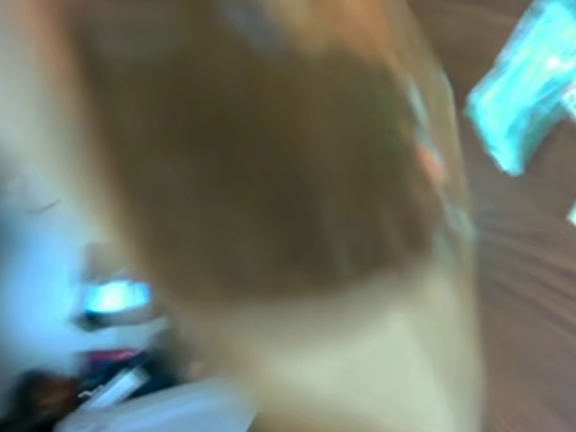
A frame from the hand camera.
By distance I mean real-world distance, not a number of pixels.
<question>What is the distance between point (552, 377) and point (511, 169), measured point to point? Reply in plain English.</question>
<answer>The distance from point (552, 377) to point (511, 169) is 0.164 m.</answer>
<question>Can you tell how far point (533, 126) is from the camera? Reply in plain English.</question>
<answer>The scene depth at point (533, 126) is 0.369 m.</answer>
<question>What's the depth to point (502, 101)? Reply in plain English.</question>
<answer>Point (502, 101) sits 0.378 m from the camera.</answer>
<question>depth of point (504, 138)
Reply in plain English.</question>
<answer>In this image, the depth of point (504, 138) is roughly 0.381 m.</answer>
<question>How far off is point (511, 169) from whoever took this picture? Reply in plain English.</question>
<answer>The distance from the camera to point (511, 169) is 0.387 m.</answer>
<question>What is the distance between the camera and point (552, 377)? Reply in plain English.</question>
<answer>The depth of point (552, 377) is 0.378 m.</answer>
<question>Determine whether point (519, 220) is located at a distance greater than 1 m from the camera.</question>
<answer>No.</answer>
